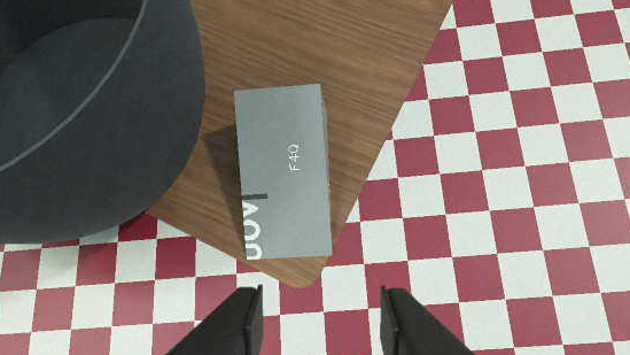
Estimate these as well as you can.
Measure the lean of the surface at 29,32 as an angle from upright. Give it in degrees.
20
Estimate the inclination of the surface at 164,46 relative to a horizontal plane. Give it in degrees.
89
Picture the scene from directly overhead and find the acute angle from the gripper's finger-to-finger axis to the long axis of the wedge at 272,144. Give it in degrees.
88
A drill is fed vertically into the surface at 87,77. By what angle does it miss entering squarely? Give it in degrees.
0
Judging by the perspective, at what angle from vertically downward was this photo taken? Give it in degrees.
20
